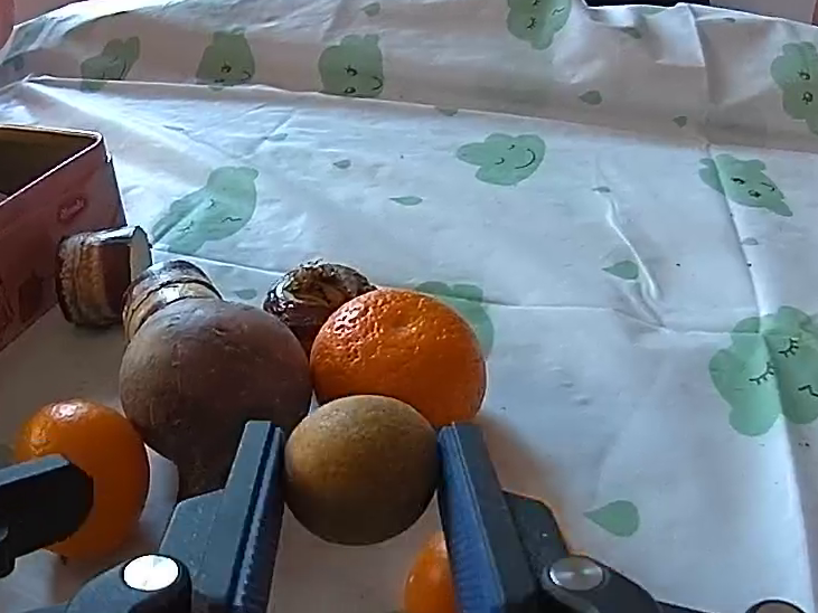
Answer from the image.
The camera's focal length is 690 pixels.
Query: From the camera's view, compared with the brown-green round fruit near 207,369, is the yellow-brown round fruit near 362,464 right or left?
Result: right
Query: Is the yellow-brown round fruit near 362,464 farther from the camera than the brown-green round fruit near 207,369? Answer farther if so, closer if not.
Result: closer
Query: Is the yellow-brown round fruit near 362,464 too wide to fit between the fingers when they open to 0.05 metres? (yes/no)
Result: No
